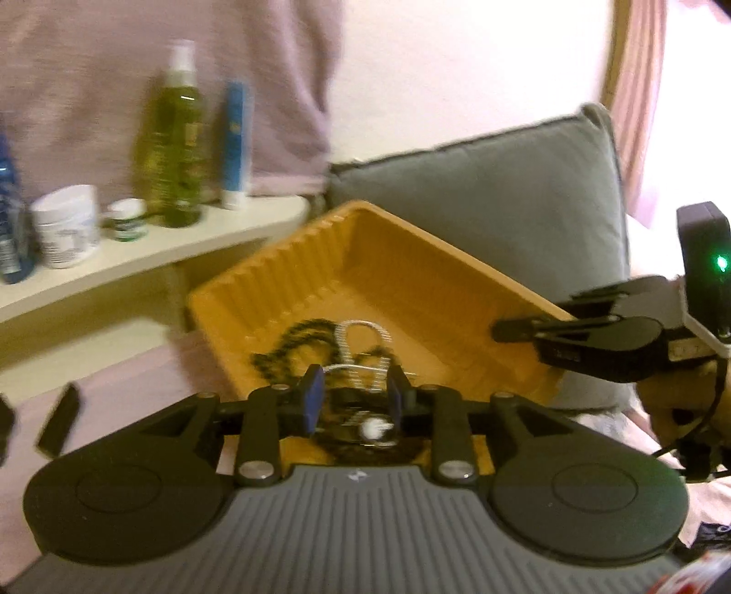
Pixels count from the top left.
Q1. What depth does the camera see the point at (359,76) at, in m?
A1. Roughly 0.455m.

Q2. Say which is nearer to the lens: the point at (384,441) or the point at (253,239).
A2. The point at (384,441).

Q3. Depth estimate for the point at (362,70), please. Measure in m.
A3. Roughly 0.451m.

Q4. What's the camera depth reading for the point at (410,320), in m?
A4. Roughly 0.329m.

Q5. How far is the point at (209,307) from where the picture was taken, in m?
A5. Roughly 0.289m.

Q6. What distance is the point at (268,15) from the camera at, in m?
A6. Roughly 0.267m.

